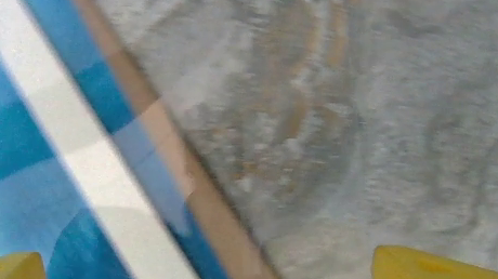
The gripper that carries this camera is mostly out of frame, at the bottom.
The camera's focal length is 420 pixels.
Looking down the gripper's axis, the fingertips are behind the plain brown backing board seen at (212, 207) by 43 millimeters.
